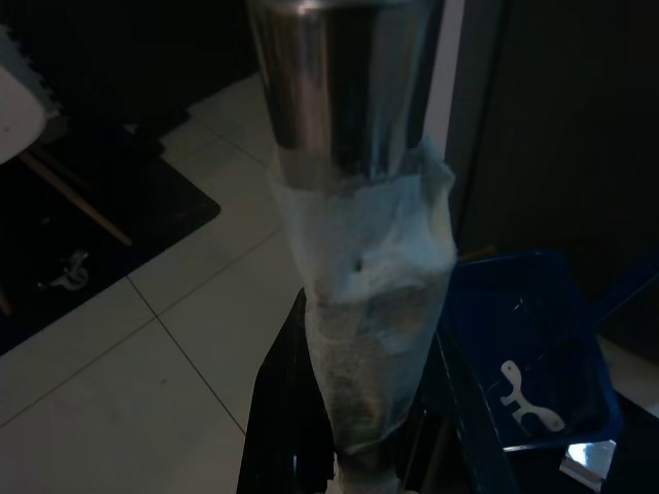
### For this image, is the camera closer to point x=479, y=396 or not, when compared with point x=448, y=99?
yes

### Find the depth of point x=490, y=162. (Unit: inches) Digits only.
34.2

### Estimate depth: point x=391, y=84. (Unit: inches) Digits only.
2.4

